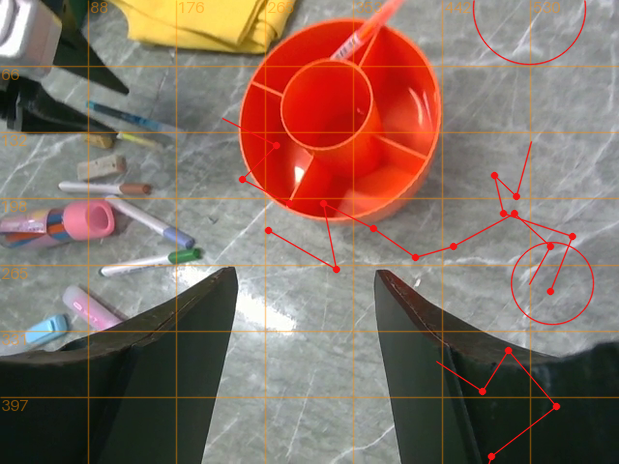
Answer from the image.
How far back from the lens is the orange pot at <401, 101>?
The estimated depth of the orange pot at <401, 101> from the camera is 33.2 cm.

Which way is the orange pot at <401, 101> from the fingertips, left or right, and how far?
The sideways correction needed to align the end effector with the orange pot at <401, 101> is 7.8 cm to the right.

